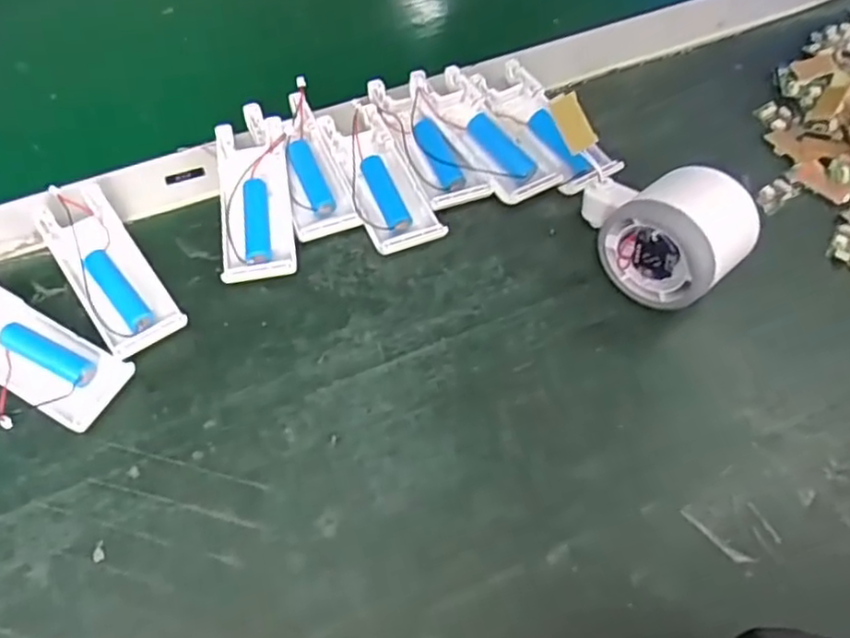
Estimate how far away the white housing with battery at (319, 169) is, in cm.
39.7
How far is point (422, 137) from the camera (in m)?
0.396
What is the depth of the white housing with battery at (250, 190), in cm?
37.9
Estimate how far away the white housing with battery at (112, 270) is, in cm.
35.2
